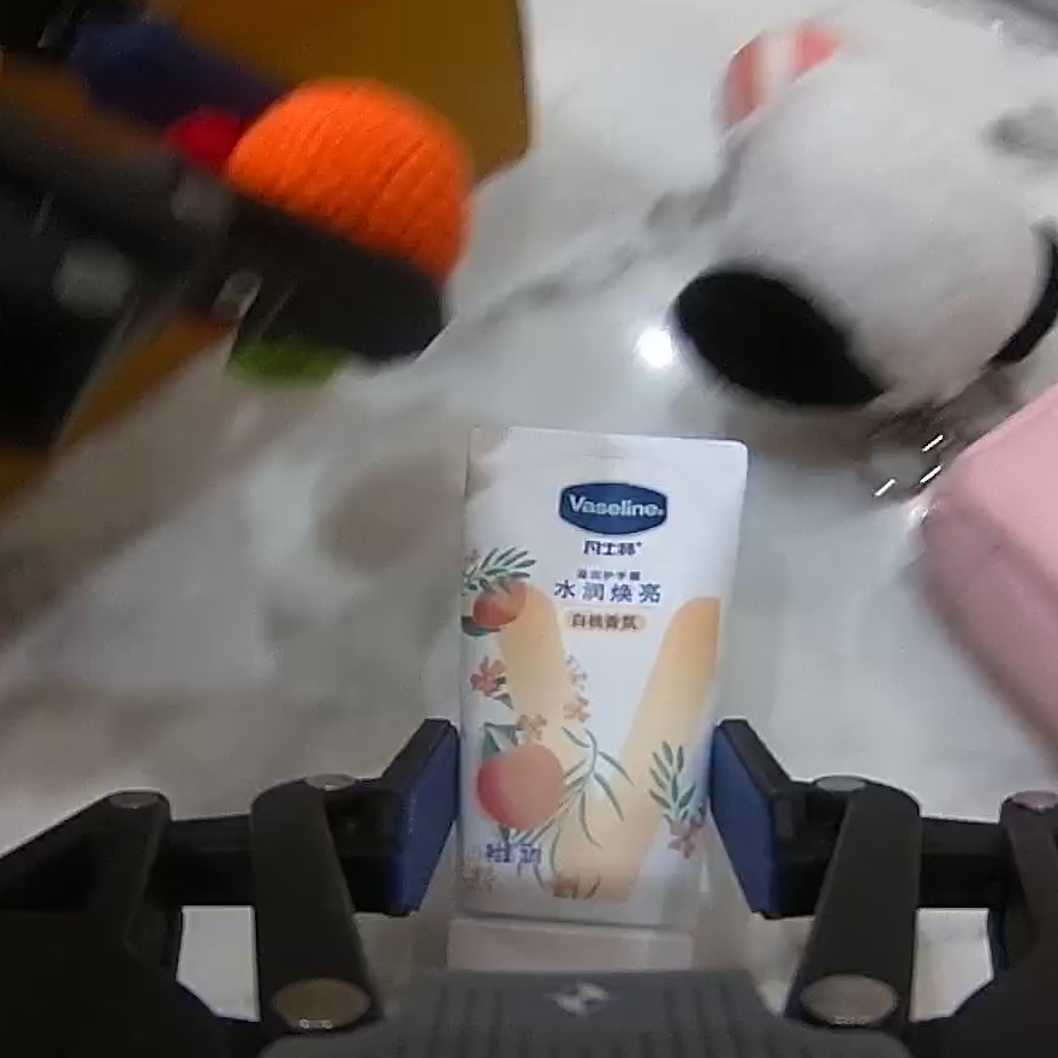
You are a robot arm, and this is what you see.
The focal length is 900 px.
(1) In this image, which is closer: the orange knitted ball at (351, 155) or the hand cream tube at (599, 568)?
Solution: the orange knitted ball
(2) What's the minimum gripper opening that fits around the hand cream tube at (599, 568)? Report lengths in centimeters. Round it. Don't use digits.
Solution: four centimetres
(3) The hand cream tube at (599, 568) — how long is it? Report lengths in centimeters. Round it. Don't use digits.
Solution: eight centimetres
